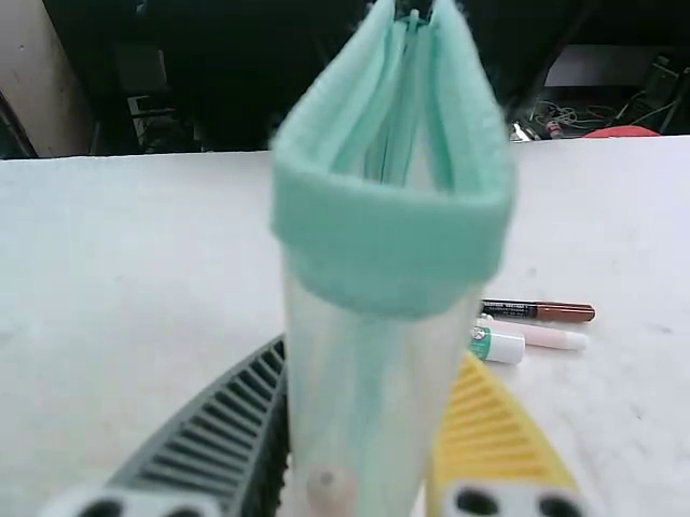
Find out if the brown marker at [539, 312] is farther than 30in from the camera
Nope.
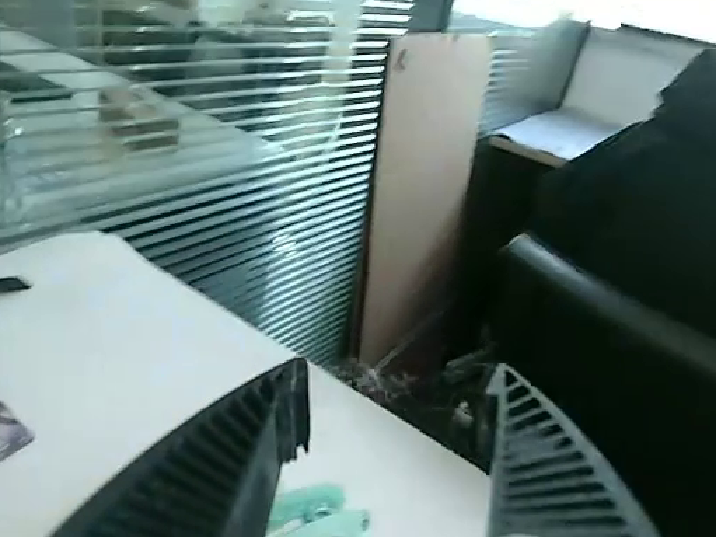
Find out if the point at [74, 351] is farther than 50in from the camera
Nope.
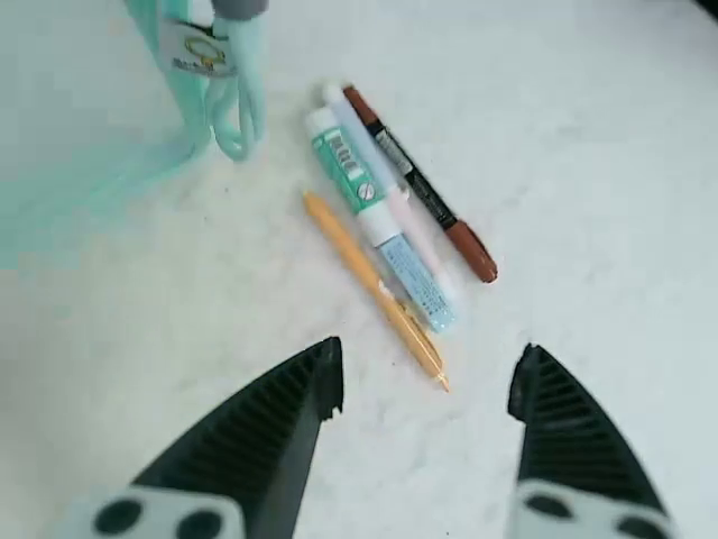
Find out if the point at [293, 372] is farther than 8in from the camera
Nope.
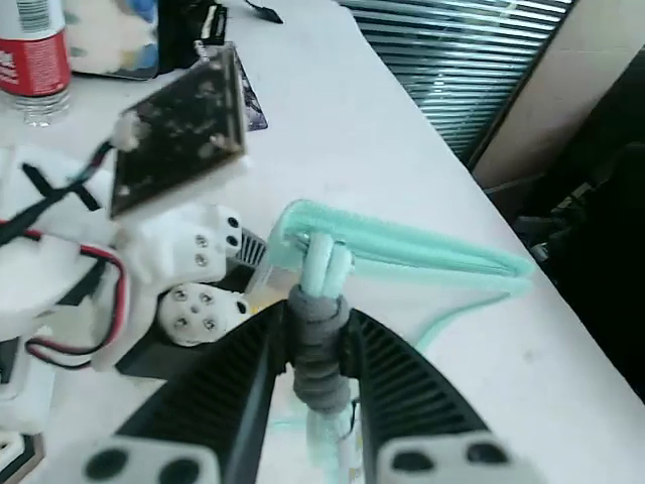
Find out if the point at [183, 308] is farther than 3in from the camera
Yep.
